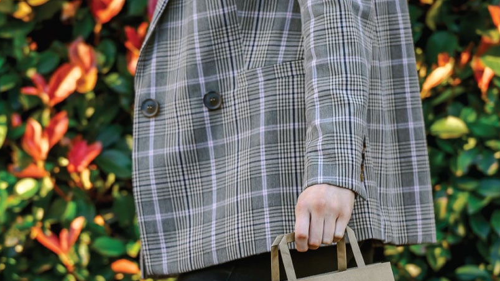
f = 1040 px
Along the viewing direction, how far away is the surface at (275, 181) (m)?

~1.24m

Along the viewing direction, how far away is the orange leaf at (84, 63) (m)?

~1.75m

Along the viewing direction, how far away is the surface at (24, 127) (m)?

~1.77m

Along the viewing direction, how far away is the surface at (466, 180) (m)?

~1.76m

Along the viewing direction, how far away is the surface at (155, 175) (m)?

~1.31m

